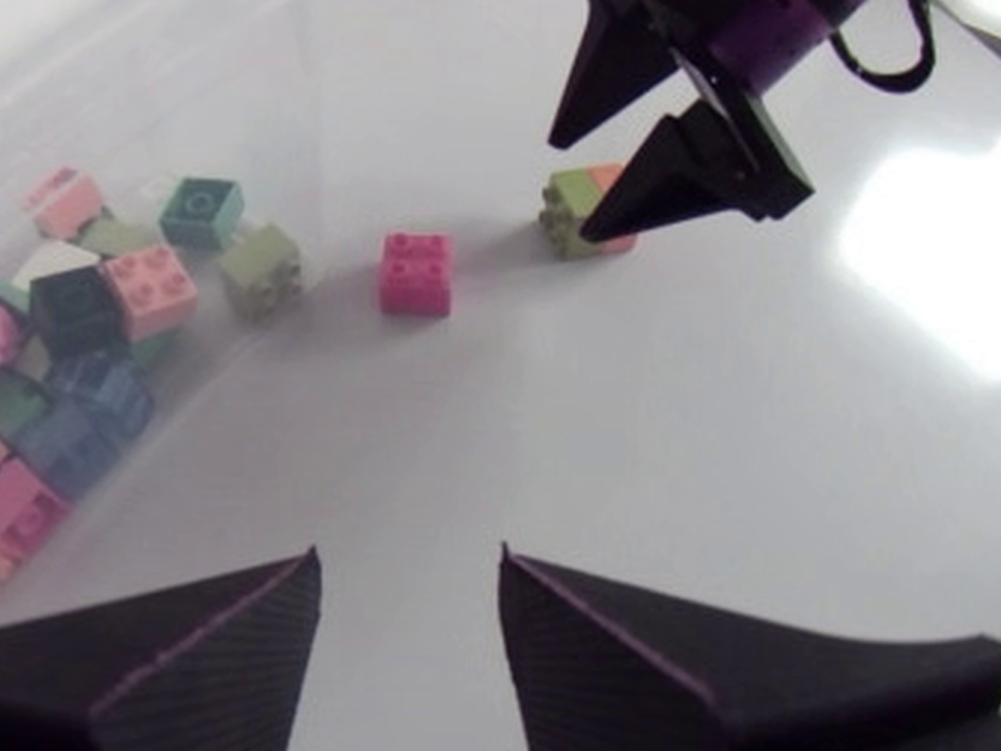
The real width of the red brick at (418, 269) is roughly 0.03m.
